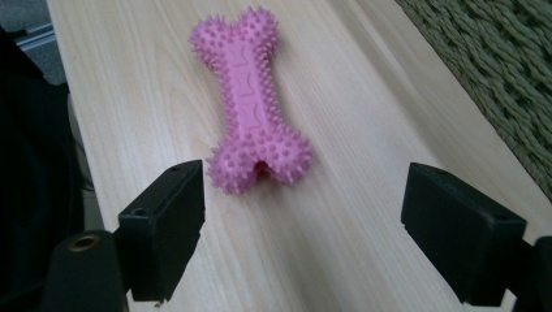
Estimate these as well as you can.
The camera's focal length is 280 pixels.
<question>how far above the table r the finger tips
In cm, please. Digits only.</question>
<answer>6.0</answer>
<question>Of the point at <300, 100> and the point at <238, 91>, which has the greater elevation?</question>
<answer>point at <238, 91></answer>
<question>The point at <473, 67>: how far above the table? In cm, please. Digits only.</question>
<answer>1.7</answer>
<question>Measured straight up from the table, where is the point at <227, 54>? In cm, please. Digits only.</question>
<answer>2.8</answer>
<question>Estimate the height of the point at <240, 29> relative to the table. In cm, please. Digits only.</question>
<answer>2.7</answer>
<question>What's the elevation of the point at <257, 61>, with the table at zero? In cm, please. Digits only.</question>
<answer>2.6</answer>
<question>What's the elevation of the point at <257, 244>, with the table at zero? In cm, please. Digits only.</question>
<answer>0.0</answer>
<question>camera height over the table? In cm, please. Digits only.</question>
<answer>16.9</answer>
